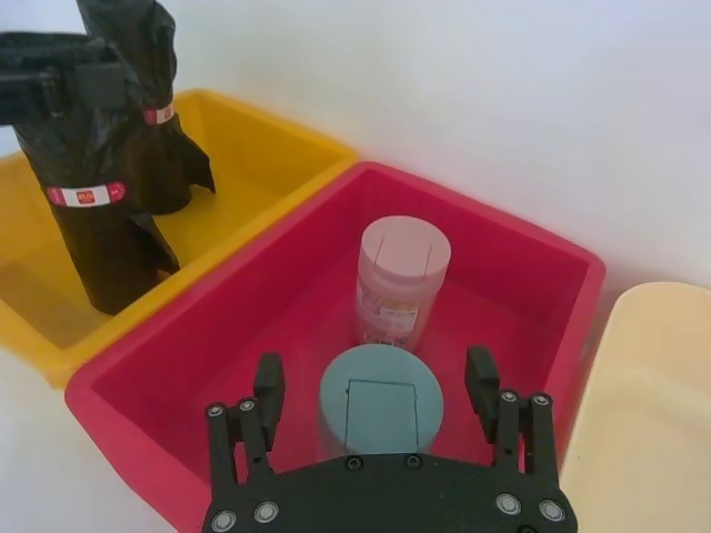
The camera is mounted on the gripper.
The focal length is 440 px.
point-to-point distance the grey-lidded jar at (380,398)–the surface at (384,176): 17.9 cm.
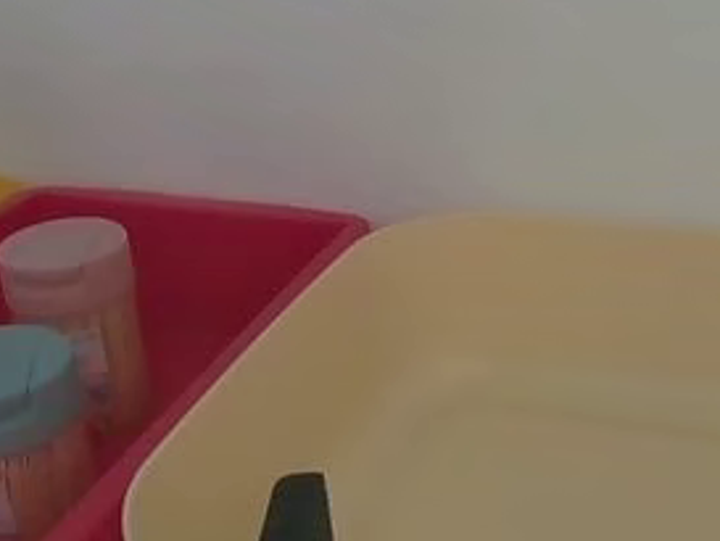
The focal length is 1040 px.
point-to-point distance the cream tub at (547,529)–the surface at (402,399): 9.5 cm.
